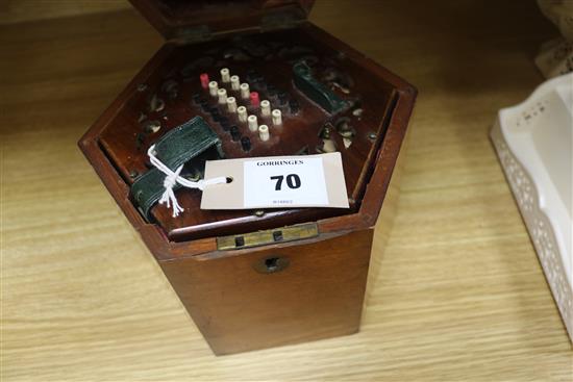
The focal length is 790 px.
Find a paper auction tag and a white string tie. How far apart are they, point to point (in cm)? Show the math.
Paper auction tag: pixel (276, 182), depth ≈ 46.4 cm
White string tie: pixel (175, 180), depth ≈ 46.6 cm
Difference in the image plane ≈ 5.9 cm
Depth difference = 46.6 − 46.4 = 0.2 cm
Total distance = √(difference in the image plane² + depth difference²) = √(5.9² + 0.2²) = 5.9 cm
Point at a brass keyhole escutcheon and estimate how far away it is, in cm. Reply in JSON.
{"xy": [271, 264], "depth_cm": 47.7}
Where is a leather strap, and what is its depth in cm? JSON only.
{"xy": [173, 159], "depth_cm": 46.7}
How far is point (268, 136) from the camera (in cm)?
49.7
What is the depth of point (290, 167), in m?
0.469
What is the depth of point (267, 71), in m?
0.543
